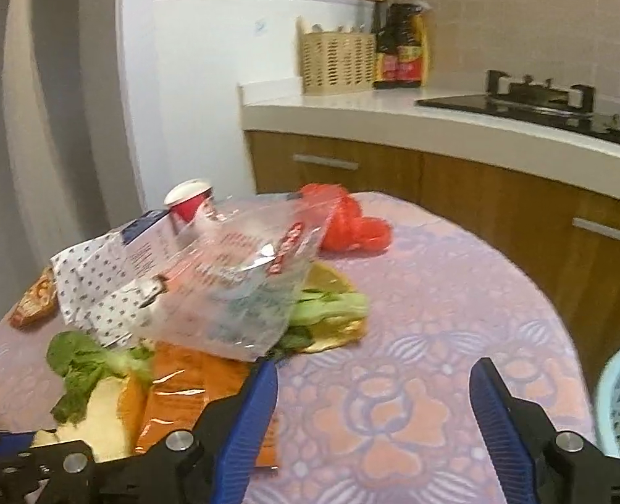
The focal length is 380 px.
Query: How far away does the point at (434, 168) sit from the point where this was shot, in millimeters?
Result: Roughly 507 mm.
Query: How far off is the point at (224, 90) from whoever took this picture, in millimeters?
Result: I'd say 691 mm.
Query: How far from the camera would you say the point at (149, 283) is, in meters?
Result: Close to 0.272 m.
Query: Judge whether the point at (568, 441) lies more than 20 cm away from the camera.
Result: Nope
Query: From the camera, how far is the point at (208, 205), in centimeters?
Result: About 37.2 cm from the camera.
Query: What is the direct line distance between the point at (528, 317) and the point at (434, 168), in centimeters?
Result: The distance is about 29.8 cm.
